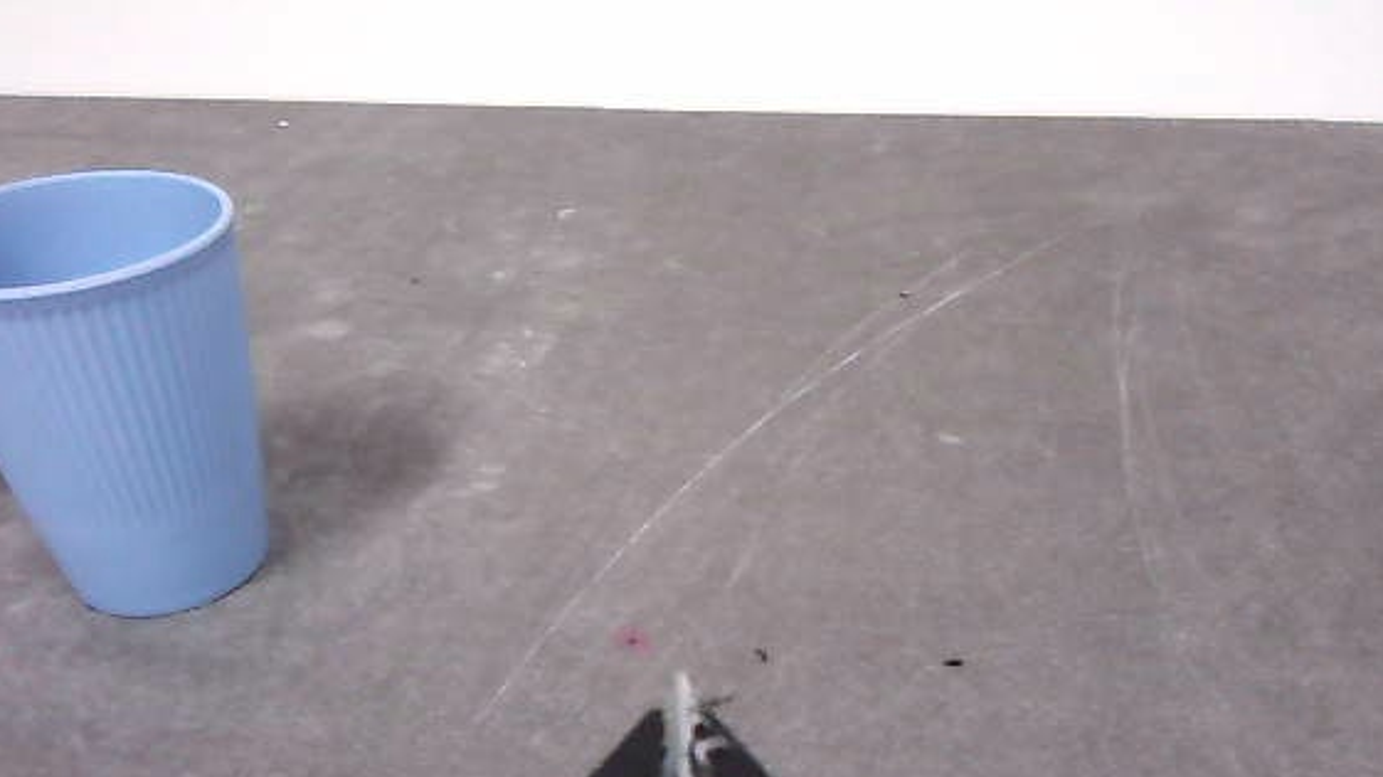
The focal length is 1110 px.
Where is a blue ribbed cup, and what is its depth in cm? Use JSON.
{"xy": [75, 299], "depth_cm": 25.8}
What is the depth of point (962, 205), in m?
0.579
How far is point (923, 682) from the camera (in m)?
0.297
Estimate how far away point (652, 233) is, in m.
0.554
